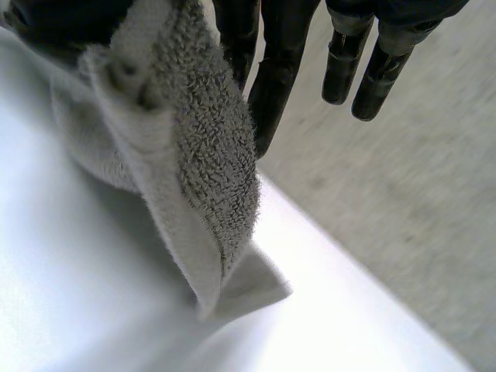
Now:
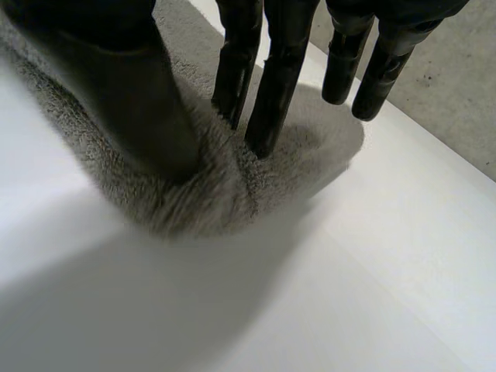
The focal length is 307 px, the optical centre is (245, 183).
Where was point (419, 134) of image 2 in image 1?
[307, 234]
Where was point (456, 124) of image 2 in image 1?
[343, 224]
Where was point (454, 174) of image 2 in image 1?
[332, 278]
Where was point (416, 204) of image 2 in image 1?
[271, 320]
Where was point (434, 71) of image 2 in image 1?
[323, 175]
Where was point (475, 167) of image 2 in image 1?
[360, 268]
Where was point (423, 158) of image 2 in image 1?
[301, 262]
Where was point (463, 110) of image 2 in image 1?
[348, 212]
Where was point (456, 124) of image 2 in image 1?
[344, 224]
